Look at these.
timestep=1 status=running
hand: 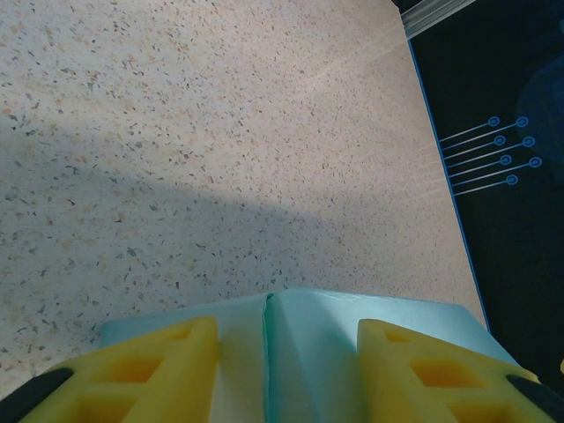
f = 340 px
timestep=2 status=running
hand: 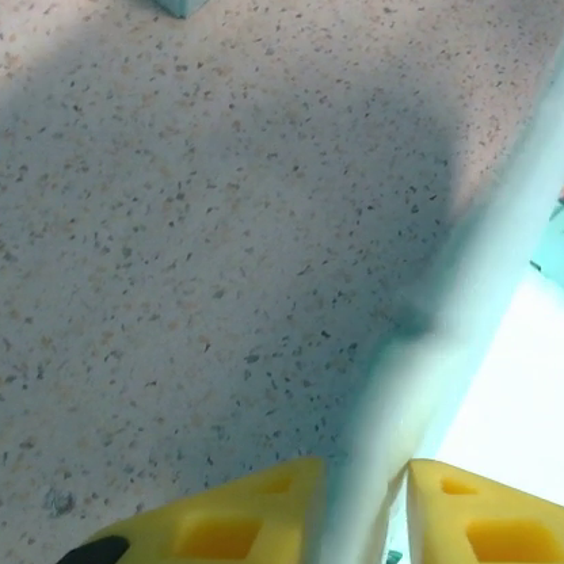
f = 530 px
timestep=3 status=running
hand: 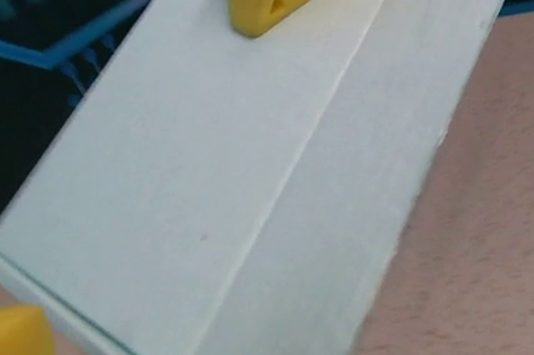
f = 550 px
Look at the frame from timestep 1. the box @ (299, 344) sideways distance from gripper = Right 0.003 m
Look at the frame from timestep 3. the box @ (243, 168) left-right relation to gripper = Left
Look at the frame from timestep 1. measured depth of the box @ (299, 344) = 0.081 m
